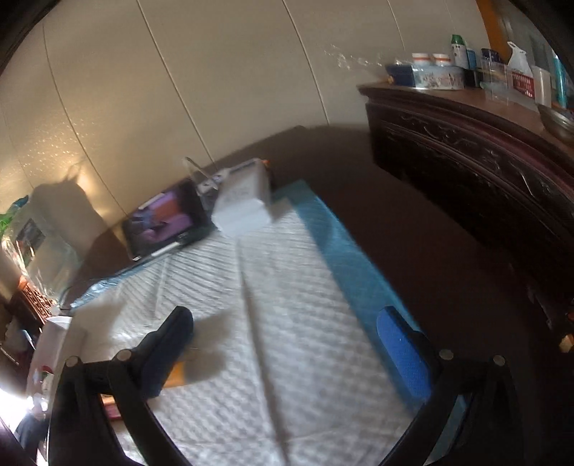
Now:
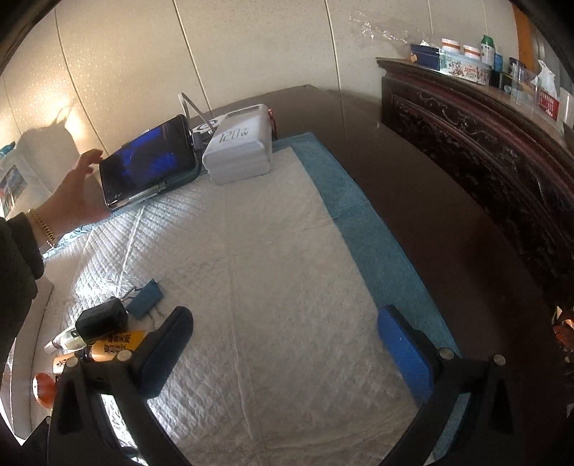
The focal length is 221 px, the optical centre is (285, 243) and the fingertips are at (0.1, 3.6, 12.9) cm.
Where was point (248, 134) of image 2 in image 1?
[249, 193]
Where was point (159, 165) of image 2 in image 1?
[175, 224]
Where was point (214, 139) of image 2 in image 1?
[220, 199]
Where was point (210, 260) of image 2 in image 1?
[230, 303]
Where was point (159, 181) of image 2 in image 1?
[177, 238]
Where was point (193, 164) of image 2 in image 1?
[205, 222]
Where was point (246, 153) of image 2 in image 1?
[249, 210]
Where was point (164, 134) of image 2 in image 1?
[176, 197]
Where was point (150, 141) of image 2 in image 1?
[165, 204]
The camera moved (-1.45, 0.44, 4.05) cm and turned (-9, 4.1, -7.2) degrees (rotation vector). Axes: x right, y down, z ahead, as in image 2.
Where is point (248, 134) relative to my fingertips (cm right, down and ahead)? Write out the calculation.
Same point in image 1: (249, 193)
Lens distortion: too large to triangulate
Depth by eye ≈ 20.2 cm
Right of the camera ≈ -3.7 cm
Down from the camera ≈ -11.0 cm
Offset = (right, down, depth) - fingertips = (-3.7, -11.0, 20.2) - (0.1, 3.6, 12.9) = (-3.8, -14.6, 7.3) cm
Would closing now pinch that exact spot? no
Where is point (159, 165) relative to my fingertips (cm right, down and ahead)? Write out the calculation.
Same point in image 1: (175, 224)
Lens distortion: too large to triangulate
Depth by eye ≈ 22.4 cm
Right of the camera ≈ -15.2 cm
Down from the camera ≈ -9.5 cm
Offset = (right, down, depth) - fingertips = (-15.2, -9.5, 22.4) - (0.1, 3.6, 12.9) = (-15.3, -13.1, 9.5) cm
Would closing now pinch that exact spot? no
